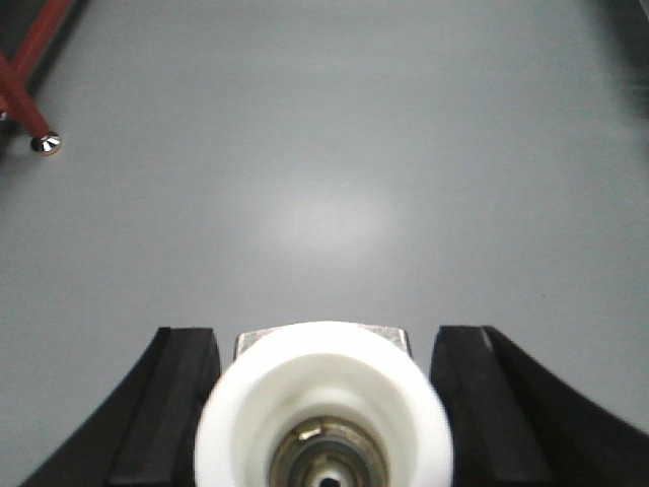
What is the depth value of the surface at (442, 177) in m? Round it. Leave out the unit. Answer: 1.3
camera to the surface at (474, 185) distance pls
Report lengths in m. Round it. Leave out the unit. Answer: 1.4
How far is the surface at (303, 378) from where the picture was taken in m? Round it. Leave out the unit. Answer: 0.1
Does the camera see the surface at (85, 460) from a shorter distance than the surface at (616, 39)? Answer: Yes.
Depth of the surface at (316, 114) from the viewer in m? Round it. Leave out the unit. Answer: 1.6
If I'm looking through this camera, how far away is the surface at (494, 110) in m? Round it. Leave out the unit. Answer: 1.6
